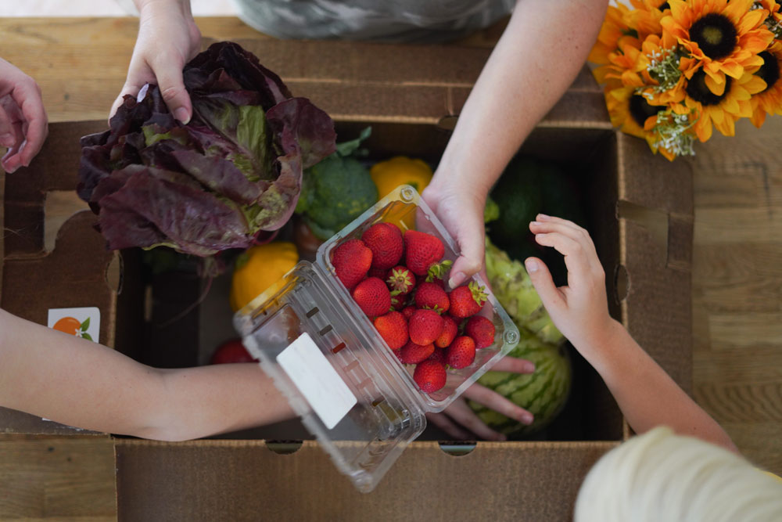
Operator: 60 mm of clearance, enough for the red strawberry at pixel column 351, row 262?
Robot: Yep
